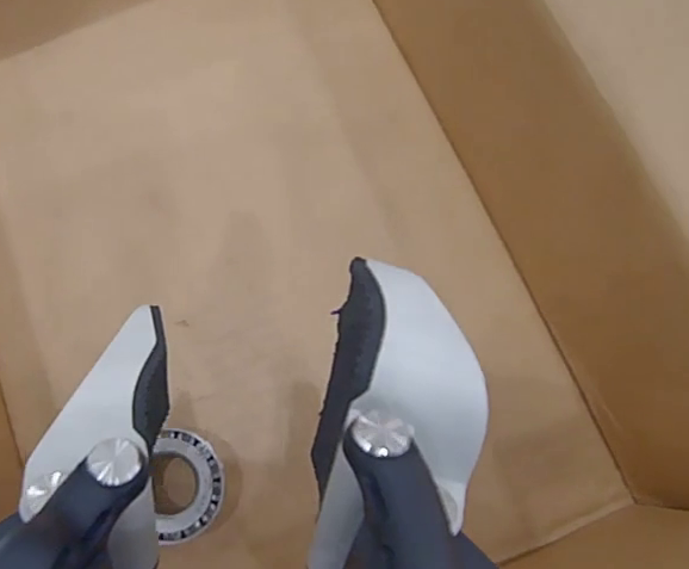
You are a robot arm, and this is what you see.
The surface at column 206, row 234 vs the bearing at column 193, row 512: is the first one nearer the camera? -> no
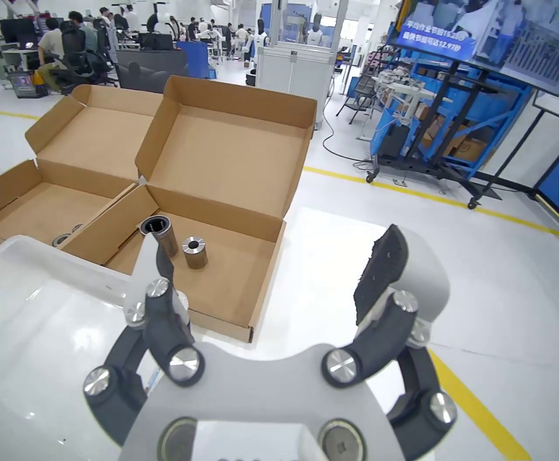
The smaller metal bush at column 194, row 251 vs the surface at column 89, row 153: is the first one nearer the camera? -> yes
